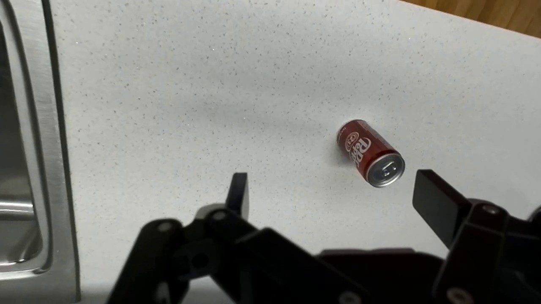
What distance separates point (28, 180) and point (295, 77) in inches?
15.47

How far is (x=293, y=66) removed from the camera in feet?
1.367

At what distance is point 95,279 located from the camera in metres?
0.541

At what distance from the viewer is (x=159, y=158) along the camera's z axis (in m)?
0.446

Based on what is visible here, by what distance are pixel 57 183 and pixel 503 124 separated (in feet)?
2.384

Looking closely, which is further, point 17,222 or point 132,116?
point 17,222

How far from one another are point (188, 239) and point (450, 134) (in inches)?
21.61

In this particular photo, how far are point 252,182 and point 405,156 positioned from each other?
0.894 feet

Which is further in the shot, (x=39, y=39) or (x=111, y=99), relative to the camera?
(x=111, y=99)

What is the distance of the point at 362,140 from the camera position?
431mm

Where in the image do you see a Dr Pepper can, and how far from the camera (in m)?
[359,144], 0.433 m

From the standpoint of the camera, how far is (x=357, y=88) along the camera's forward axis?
0.454 m

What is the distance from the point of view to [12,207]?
1.807 ft

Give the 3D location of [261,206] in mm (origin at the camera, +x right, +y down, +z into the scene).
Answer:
(-20, 101, 534)

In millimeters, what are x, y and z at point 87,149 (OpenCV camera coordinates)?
(-251, 1, 417)

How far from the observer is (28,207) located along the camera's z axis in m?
0.553

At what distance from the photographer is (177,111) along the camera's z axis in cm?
41.6

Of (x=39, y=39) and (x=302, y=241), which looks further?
(x=302, y=241)
